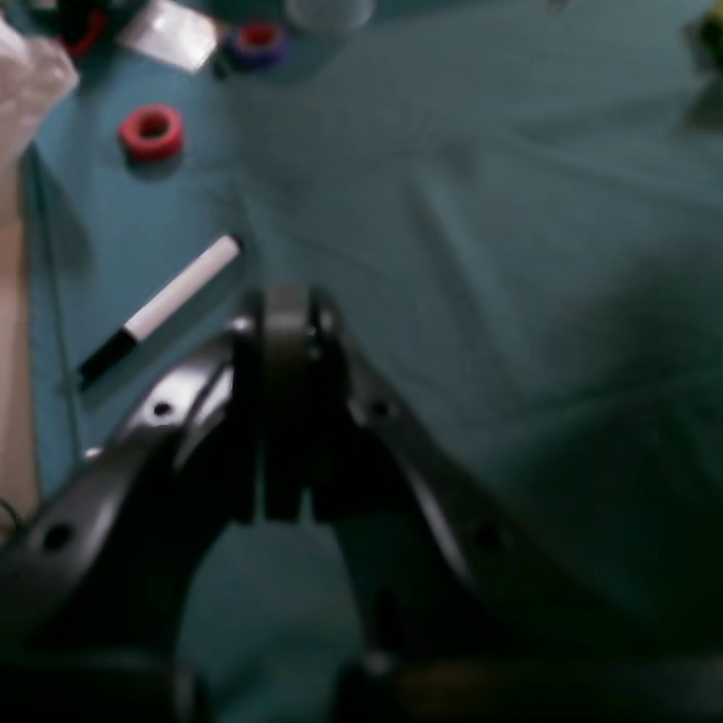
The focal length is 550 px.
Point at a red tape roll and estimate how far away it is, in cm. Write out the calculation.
Location: (150, 132)
Endpoints: (118, 133), (183, 133)
Apparent size = 183 − 118 = 65 px
Actual size ≈ 5.2 cm
Depth = focal length × actual size / apparent size = 550 × 5.2 / 65 = 44.0 cm
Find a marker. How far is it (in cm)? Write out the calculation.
Location: (217, 257)
Endpoints: (80, 381), (235, 240)
Apparent size = √((235 − 80)² + (381 − 240)²) = 210 px
Actual size ≈ 14.4 cm
Depth = focal length × actual size / apparent size = 550 × 14.4 / 210 = 37.7 cm
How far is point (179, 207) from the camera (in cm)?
41.7
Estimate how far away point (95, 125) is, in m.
0.46
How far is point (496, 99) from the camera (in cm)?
46.4
